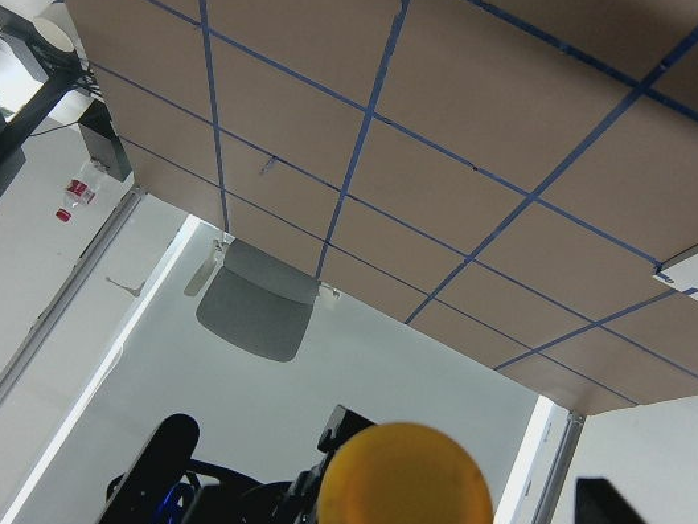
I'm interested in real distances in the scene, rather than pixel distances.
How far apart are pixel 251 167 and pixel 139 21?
311mm

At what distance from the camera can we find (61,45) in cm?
103.7

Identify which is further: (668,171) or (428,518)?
(668,171)

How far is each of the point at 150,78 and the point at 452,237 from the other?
1.786ft

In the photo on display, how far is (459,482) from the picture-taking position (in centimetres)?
16.1

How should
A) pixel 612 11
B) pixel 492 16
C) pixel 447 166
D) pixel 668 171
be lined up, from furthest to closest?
1. pixel 447 166
2. pixel 668 171
3. pixel 492 16
4. pixel 612 11

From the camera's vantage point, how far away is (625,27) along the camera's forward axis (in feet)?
1.736

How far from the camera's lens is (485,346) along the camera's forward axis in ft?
4.320

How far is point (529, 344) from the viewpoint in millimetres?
1205

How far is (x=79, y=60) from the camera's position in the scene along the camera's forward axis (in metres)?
1.172

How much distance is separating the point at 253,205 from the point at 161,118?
0.811ft

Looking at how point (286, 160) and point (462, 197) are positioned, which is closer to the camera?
point (462, 197)

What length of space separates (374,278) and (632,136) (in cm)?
71.2

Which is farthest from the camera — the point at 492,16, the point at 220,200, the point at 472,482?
the point at 220,200

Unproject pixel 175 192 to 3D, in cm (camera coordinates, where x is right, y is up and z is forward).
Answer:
(-38.8, 15.5, 138.1)

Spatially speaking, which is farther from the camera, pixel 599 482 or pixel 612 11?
pixel 612 11

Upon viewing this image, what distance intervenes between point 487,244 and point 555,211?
16.4cm

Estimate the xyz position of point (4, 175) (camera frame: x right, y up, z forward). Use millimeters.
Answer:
(-700, 176, 1259)

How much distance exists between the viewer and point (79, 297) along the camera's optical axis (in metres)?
1.385

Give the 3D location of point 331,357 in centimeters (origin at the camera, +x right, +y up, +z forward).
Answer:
(-7.0, -37.4, 238.6)

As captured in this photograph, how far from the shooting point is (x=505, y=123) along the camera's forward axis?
2.299 ft

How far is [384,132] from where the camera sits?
82.5cm

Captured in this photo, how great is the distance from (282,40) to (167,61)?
0.245 m
